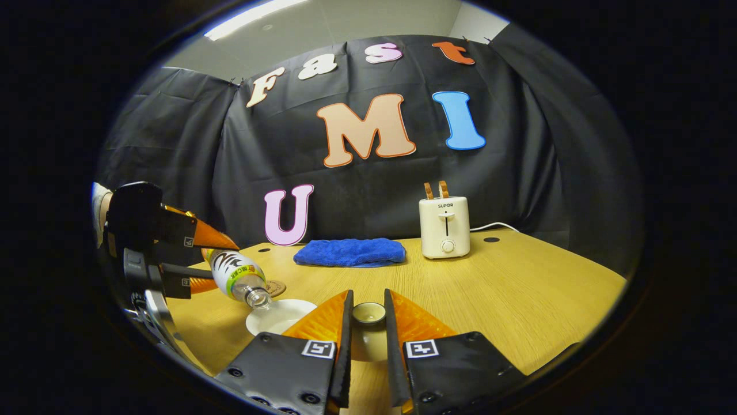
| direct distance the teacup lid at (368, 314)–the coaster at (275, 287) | 0.323 metres |
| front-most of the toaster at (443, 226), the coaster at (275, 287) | the coaster |
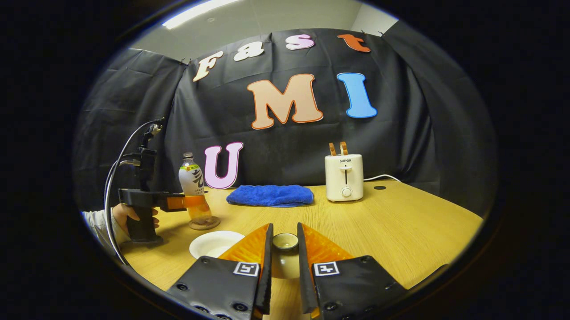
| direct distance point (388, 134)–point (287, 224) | 0.670 metres |
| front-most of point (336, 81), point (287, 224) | point (287, 224) |
